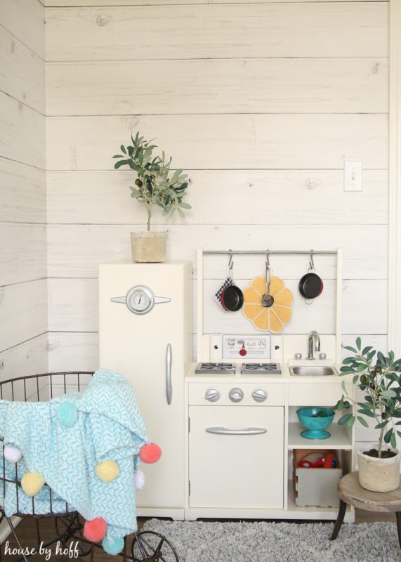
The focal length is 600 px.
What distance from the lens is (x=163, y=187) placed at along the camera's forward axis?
2580mm

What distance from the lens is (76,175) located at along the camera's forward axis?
283cm

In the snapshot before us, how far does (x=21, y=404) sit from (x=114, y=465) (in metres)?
0.30

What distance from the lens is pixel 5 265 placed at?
7.89ft

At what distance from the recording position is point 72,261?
286 centimetres

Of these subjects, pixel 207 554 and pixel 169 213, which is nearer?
pixel 207 554

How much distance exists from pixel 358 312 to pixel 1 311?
157 centimetres

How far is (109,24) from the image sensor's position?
9.16 feet

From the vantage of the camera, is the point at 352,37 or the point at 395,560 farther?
the point at 352,37

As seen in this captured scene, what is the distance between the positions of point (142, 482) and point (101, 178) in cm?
152

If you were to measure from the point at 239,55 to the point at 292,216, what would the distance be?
2.54 feet

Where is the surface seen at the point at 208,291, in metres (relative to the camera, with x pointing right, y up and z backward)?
(0.04, -0.05, -2.82)

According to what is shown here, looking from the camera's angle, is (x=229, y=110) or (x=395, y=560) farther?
(x=229, y=110)

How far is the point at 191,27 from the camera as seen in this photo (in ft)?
9.09

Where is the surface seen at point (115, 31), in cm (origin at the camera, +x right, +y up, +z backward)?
(-39, 115, -279)

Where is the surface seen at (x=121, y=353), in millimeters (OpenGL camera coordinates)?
(-320, -296, -2453)

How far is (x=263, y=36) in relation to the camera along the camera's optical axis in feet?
9.03

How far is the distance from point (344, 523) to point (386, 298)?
1.00 meters

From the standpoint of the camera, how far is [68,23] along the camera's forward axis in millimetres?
2801

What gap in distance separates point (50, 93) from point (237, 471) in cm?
190

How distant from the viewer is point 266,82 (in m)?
2.76
